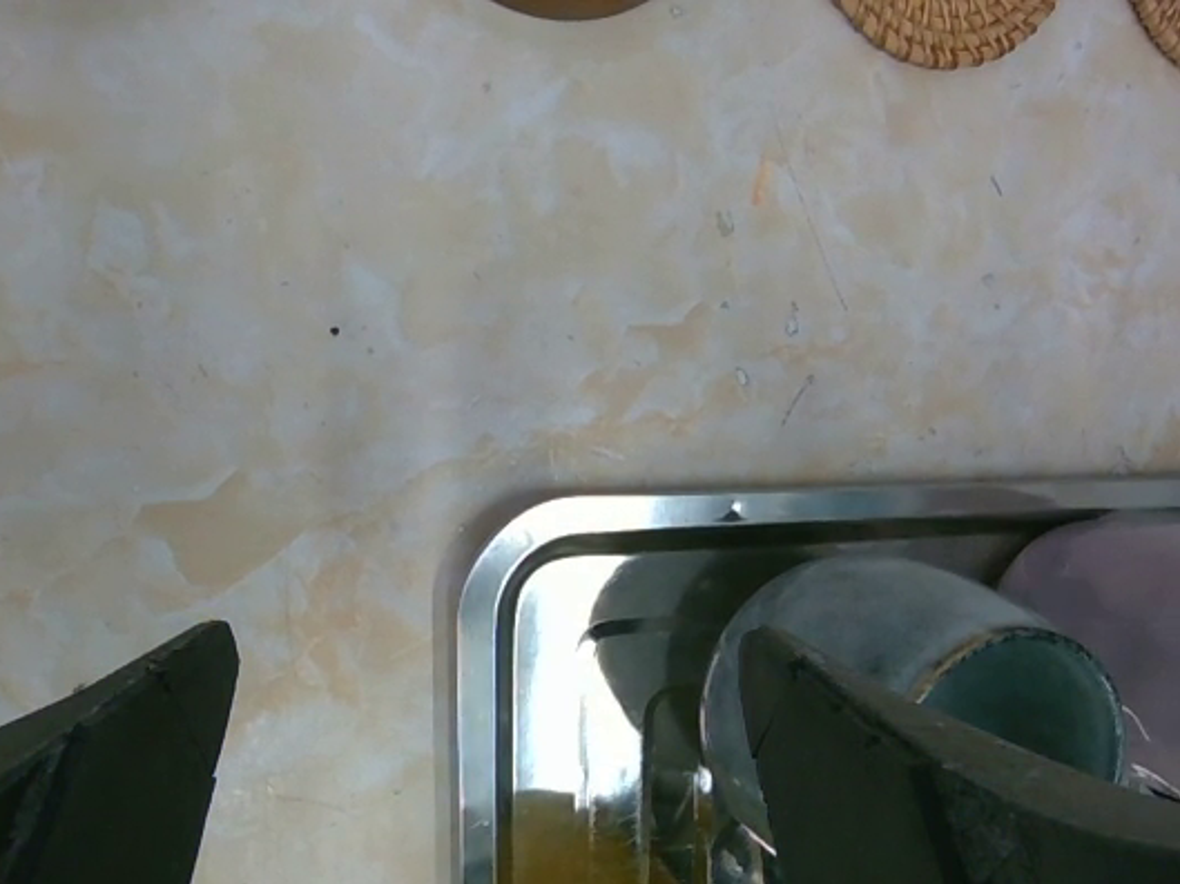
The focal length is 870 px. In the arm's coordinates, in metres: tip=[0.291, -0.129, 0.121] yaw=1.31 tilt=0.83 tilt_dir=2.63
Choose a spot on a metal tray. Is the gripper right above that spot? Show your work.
Metal tray: at (596, 603)
Spot straight below the gripper: (393, 576)
Error right in the picture ~ 0.064 m
Error up in the picture ~ -0.010 m
Picture right, in the arm's axes = (cos(yaw), sin(yaw)) = (cos(1.31), sin(1.31)) = (0.258, 0.966)
Picture up, in the arm's axes = (-sin(yaw), cos(yaw)) = (-0.966, 0.258)
Move = error right * picture right + error up * picture up = 0.064 * (0.258, 0.966) + (-0.010) * (-0.966, 0.258) = (0.026, 0.059) m
Target = tip + move = (0.291, -0.129) + (0.026, 0.059) = (0.317, -0.070) m
Length of the move = sqrt(0.026**2 + 0.059**2) = 0.064 m
Lined up (within 0.02 m)? 0.064 >= 0.02, so no
